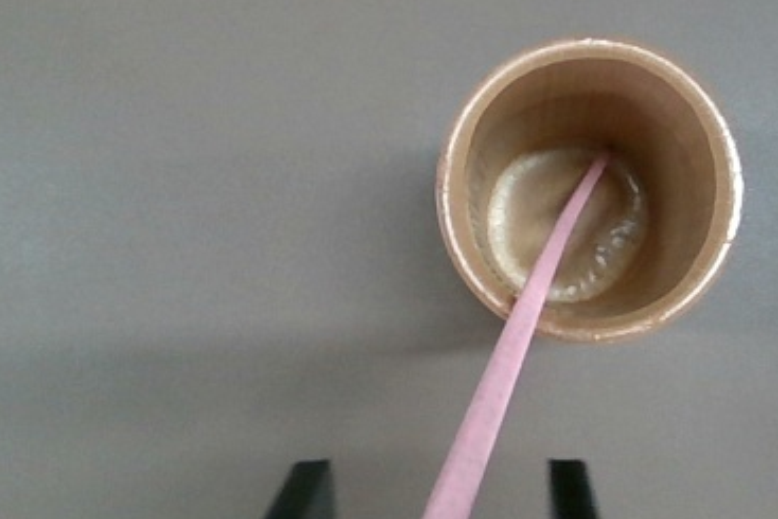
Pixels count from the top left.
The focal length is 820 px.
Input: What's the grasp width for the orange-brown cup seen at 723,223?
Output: Close to 7.5 cm.
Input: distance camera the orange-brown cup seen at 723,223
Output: 20.2 cm.
